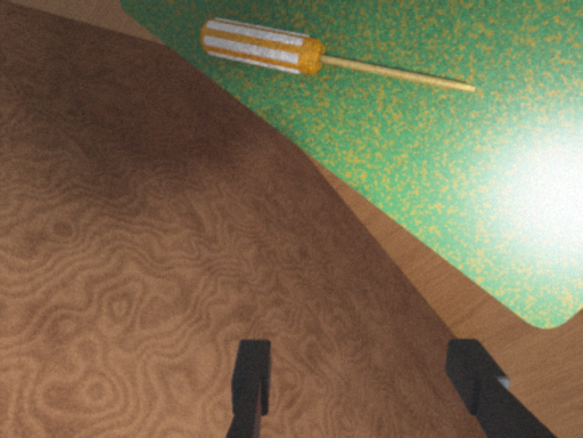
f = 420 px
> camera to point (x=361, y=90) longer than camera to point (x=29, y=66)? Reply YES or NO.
NO
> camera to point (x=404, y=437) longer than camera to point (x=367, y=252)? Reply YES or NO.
NO
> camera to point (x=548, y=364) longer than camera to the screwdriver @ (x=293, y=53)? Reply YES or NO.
YES
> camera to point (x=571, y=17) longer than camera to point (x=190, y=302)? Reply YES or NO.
NO
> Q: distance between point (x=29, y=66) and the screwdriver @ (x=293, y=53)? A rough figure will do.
around 420 millimetres
